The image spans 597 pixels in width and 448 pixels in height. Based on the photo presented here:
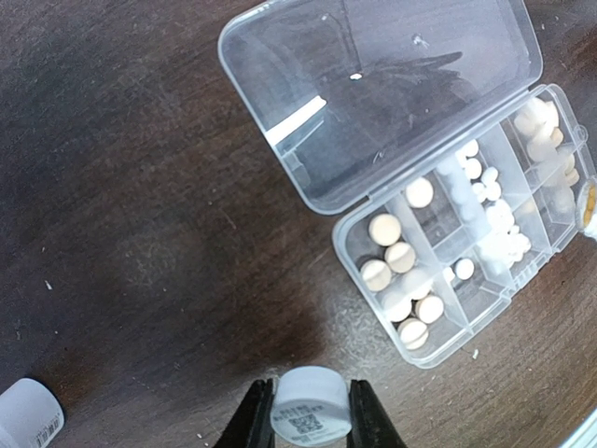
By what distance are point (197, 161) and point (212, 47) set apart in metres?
0.05

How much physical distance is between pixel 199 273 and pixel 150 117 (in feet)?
0.20

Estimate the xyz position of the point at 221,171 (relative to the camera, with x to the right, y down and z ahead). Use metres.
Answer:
(-0.030, -0.022, 0.107)

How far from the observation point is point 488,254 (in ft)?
0.38

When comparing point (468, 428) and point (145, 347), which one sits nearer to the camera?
point (145, 347)

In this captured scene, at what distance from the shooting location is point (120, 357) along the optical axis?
0.356 feet

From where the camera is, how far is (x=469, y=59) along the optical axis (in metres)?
0.11

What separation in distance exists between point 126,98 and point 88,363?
11.3 centimetres

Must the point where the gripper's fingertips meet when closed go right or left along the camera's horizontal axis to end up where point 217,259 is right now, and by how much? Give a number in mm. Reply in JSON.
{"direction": "left", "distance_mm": 33}

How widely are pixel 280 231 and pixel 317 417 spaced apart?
0.06 metres

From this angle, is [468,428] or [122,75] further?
[468,428]

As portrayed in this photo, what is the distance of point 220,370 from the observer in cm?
11.3

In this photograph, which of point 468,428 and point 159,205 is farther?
point 468,428

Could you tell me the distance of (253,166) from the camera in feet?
0.35

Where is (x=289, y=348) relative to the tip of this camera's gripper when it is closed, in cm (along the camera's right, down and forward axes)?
(-0.8, -0.9, 2.2)

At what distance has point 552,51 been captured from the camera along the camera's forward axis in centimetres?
11.7

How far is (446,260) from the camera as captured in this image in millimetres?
111

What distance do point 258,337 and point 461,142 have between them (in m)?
0.11

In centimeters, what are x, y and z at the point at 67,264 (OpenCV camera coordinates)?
(-9.8, 1.3, 10.3)

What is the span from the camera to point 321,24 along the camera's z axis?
0.10m

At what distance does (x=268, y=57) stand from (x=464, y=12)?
97 mm

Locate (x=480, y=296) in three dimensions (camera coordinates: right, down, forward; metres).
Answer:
(0.077, 0.028, 0.121)

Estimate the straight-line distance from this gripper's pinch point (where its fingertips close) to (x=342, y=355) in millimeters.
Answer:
28

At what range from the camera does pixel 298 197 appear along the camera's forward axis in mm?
110

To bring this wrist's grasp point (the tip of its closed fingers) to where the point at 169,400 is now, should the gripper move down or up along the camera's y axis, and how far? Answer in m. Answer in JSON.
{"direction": "down", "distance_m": 0.018}
